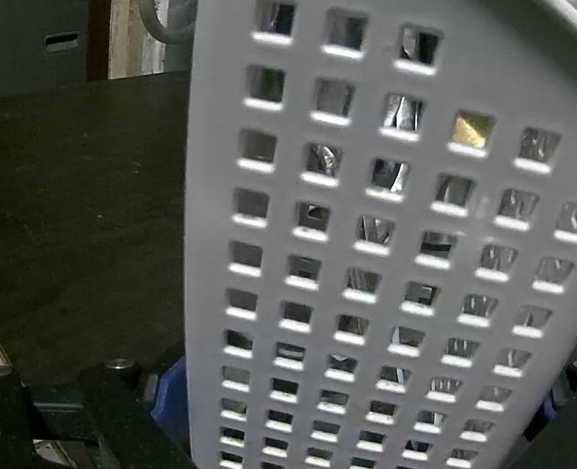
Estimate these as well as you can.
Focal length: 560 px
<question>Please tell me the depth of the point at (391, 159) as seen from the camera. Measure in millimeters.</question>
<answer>77</answer>
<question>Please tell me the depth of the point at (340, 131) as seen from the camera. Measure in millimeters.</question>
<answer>76</answer>
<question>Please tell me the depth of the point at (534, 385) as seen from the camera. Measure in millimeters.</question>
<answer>90</answer>
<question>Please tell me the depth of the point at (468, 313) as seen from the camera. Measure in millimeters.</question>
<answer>88</answer>
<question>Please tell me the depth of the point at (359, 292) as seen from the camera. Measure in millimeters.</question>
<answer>89</answer>
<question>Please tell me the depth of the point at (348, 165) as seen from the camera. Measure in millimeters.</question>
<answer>79</answer>
